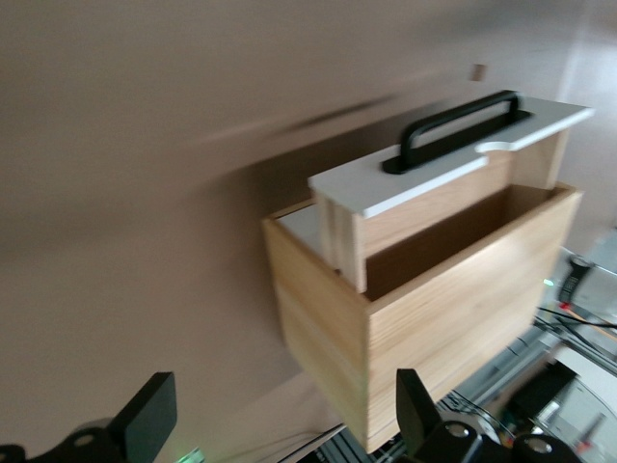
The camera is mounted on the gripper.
Of the spot at pixel (183, 231) and the spot at pixel (225, 369), the camera is closer to the spot at pixel (183, 231).
The z-distance from the camera to the spot at pixel (120, 70) is 31.3 cm.
The real-world distance between the spot at pixel (225, 369) and the spot at pixel (59, 167) is approximately 35.7 cm.
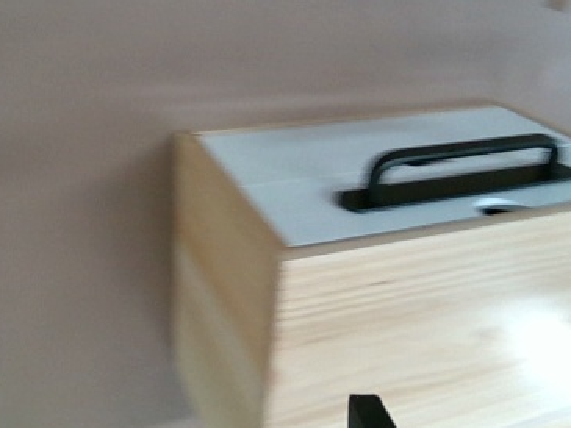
Of the spot at pixel (307, 405) and the spot at pixel (61, 394), the camera is closer to the spot at pixel (307, 405).
The z-distance from the camera to the spot at pixel (166, 394) is 63.2 cm.
The real-world distance between the spot at pixel (166, 394) and the spot at pixel (307, 405) is approximately 27.4 cm.
